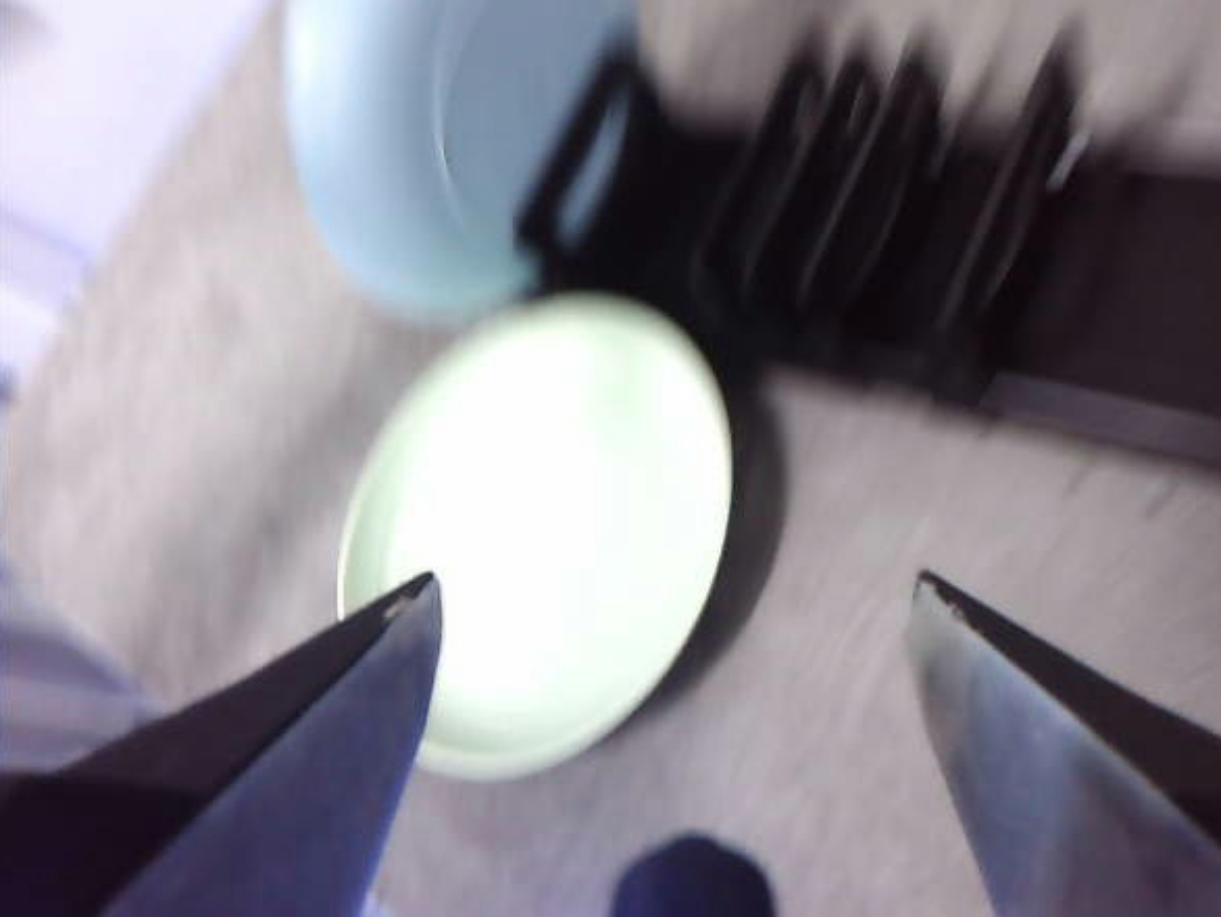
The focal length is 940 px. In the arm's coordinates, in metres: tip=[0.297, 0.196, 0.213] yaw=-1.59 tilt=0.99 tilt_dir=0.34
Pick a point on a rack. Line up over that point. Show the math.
Rack: at (913, 232)
Going straight down, the gripper lands at: (978, 801)
Gap right in the picture ≈ 0.012 m (measured parallel to the ground, though from here the point appears left of the landing spot)
Gap up in the picture ≈ 0.199 m
Picture right, in the arm's axes = (cos(yaw), sin(yaw)) = (cos(-1.59), sin(-1.59)) = (-0.019, -1.000)
Picture up, in the arm's axes = (-sin(yaw), cos(yaw)) = (1.000, -0.019)
Move = gap right × picture right + gap up × picture up = 0.012 × (-0.019, -1.000) + 0.199 × (1.000, -0.019) = (0.199, -0.016) m
New position = tip + move = (0.297, 0.196) + (0.199, -0.016) = (0.496, 0.180) m
Length of the move = √(0.199² + (-0.016)²) = 0.200 m
Lined up already (within 0.02 m)? 0.200 ≥ 0.02, so no
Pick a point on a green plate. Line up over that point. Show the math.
Green plate: at (540, 526)
Going straight down, the gripper lands at: (978, 801)
Gap right in the picture ≈ -0.173 m
Gap up in the picture ≈ 0.123 m
Picture right, in the arm's axes = (cos(yaw), sin(yaw)) = (cos(-1.59), sin(-1.59)) = (-0.019, -1.000)
Picture up, in the arm's axes = (-sin(yaw), cos(yaw)) = (1.000, -0.019)
Move = gap right × picture right + gap up × picture up = -0.173 × (-0.019, -1.000) + 0.123 × (1.000, -0.019) = (0.126, 0.171) m
New position = tip + move = (0.297, 0.196) + (0.126, 0.171) = (0.423, 0.367) m
Length of the move = √(0.126² + 0.171²) = 0.212 m
Lined up already (within 0.02 m)? 0.212 ≥ 0.02, so no
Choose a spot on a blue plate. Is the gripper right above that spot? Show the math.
Blue plate: at (446, 96)
Going straight down, the gripper lands at: (978, 801)
Gap right in the picture ≈ -0.119 m
Gap up in the picture ≈ 0.217 m
Picture right, in the arm's axes = (cos(yaw), sin(yaw)) = (cos(-1.59), sin(-1.59)) = (-0.019, -1.000)
Picture up, in the arm's axes = (-sin(yaw), cos(yaw)) = (1.000, -0.019)
Move = gap right × picture right + gap up × picture up = -0.119 × (-0.019, -1.000) + 0.217 × (1.000, -0.019) = (0.219, 0.115) m
New position = tip + move = (0.297, 0.196) + (0.219, 0.115) = (0.516, 0.311) m
Length of the move = √(0.219² + 0.115²) = 0.247 m
Lined up (within 0.02 m)? 0.247 ≥ 0.02, so no
